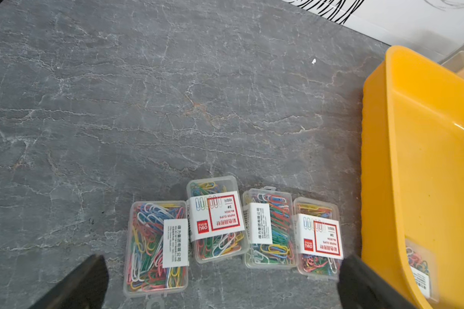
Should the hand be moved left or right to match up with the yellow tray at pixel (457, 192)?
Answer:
right
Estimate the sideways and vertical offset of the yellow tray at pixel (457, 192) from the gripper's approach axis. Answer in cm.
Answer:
right 34.9cm / down 17.1cm
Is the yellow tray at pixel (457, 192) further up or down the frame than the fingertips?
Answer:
up
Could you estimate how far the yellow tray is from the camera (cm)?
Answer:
37.5cm
